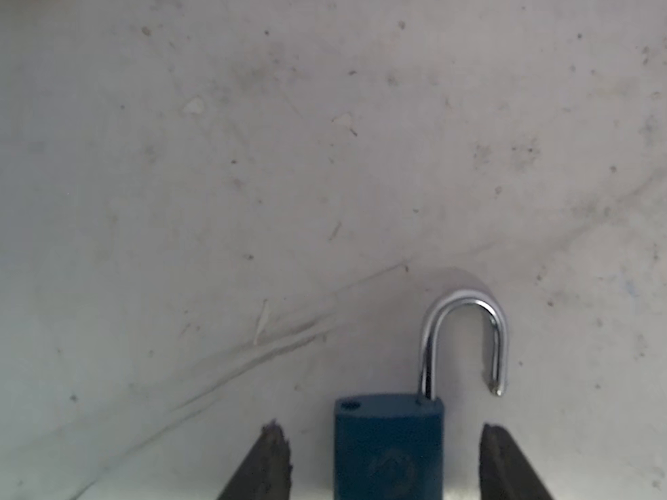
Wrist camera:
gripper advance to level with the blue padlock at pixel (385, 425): 0.006 m
